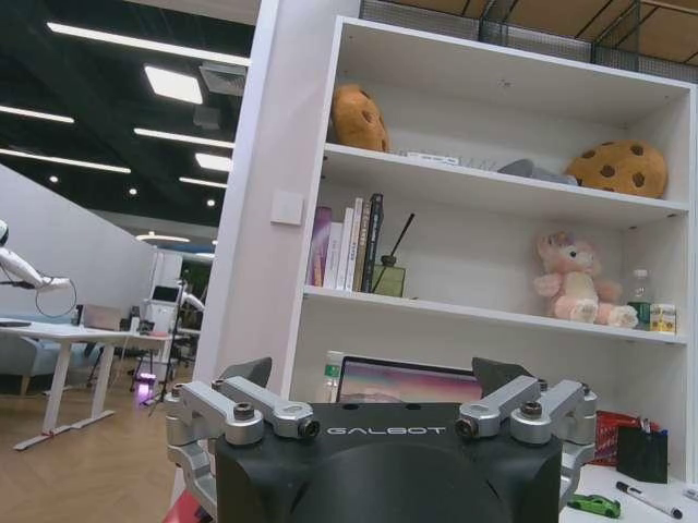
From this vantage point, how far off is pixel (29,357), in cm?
393.2 centimetres.

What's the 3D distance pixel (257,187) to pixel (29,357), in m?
3.929 metres.

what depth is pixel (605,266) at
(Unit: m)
1.323 metres.

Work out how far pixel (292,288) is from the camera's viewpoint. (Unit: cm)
122.5 centimetres.

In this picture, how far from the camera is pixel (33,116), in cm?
594.8 centimetres.

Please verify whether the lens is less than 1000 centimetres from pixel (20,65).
Yes.

